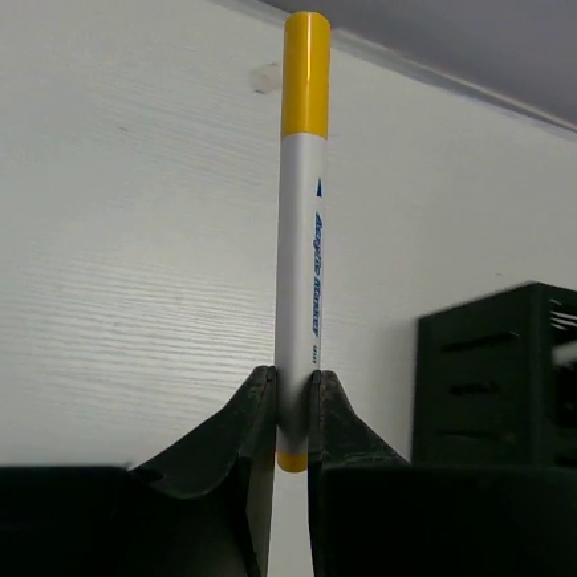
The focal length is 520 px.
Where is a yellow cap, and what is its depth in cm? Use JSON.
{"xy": [305, 29], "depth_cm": 12.9}
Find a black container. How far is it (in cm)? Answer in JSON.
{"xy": [494, 403], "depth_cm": 32.5}
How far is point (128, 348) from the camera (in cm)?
34.5
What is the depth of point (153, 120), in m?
0.378
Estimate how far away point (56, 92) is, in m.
0.356
